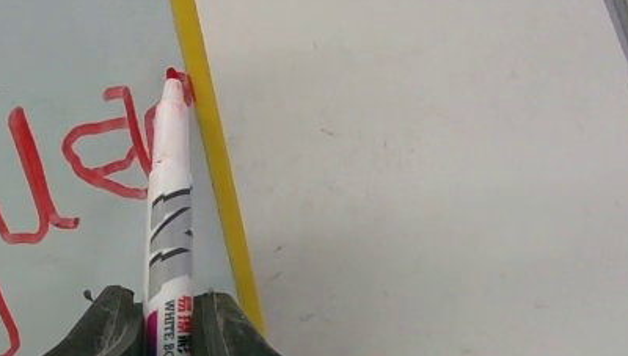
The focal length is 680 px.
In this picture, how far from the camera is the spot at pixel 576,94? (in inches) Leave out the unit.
16.8

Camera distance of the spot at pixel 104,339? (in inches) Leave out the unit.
4.0

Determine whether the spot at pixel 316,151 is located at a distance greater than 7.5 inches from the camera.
yep

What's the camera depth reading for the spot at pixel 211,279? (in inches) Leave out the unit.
7.8

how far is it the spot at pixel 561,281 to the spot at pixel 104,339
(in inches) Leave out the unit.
12.1

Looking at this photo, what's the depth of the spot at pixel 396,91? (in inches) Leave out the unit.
16.2

